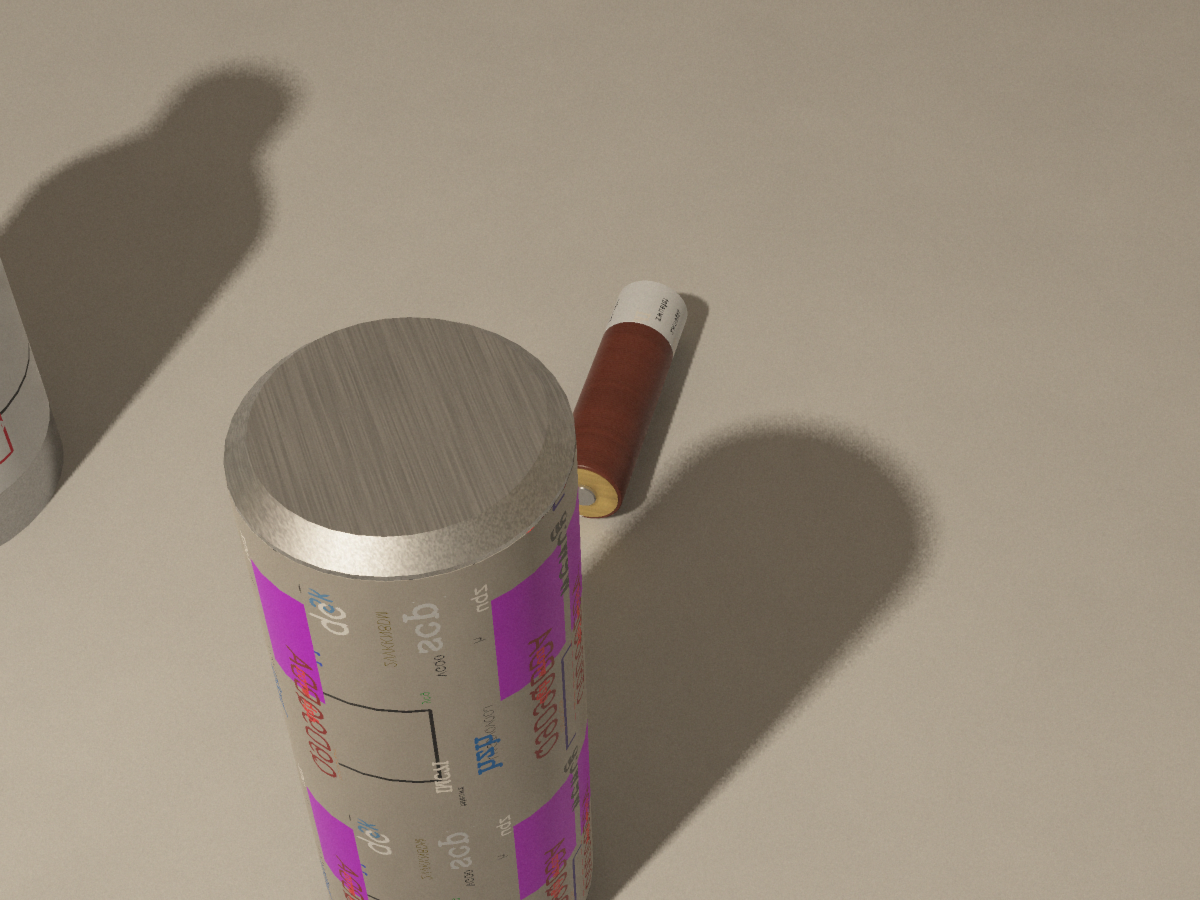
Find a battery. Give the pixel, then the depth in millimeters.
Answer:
(624, 392), 445 millimeters

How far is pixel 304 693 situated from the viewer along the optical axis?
0.297 metres

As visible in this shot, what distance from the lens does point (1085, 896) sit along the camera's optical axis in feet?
1.225

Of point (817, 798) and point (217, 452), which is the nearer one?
point (817, 798)

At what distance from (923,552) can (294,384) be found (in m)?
0.194

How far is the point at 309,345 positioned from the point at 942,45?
330 millimetres

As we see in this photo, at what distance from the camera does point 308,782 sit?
325mm

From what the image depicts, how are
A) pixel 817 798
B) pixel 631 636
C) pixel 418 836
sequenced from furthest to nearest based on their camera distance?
pixel 631 636, pixel 817 798, pixel 418 836

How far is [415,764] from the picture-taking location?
300mm

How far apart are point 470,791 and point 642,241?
0.232m

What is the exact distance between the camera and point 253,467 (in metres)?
0.274

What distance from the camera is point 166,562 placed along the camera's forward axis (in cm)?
43.5

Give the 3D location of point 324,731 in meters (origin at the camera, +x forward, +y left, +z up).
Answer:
(0.302, 0.044, -0.045)

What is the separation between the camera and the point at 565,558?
288mm

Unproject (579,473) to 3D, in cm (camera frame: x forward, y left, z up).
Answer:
(43.1, 0.5, -0.5)

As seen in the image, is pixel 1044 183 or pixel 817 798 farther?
pixel 1044 183

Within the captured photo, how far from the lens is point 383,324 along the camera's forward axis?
0.294m

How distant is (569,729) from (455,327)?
0.243 ft
